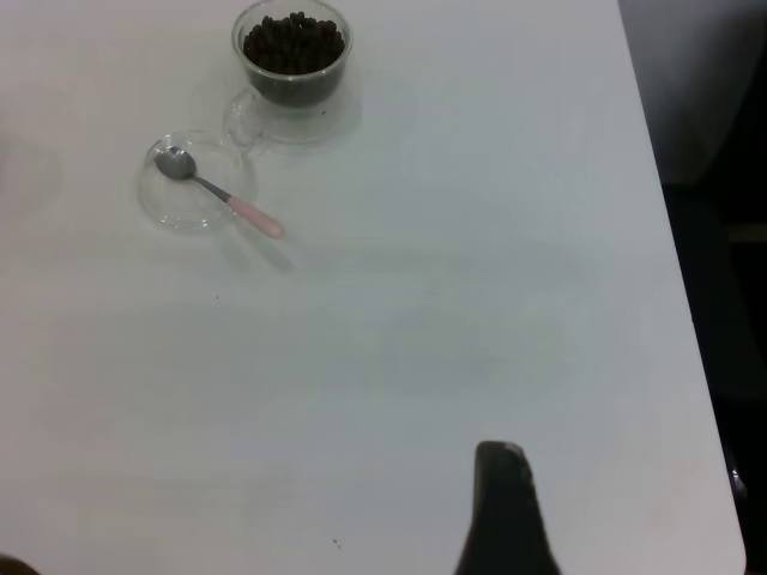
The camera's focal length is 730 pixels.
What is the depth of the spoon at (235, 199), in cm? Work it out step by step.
True size ≈ 11.5 cm
Opposite edges: (158, 153), (283, 227)
Apparent size = √((283 − 158)² + (227 − 153)²) = 145 px
Depth = focal length × true size ÷ apparent size = 730 × 11.5 ÷ 145 = 57.9 cm
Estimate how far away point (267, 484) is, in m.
0.45
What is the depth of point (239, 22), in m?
0.53
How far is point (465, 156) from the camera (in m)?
0.58
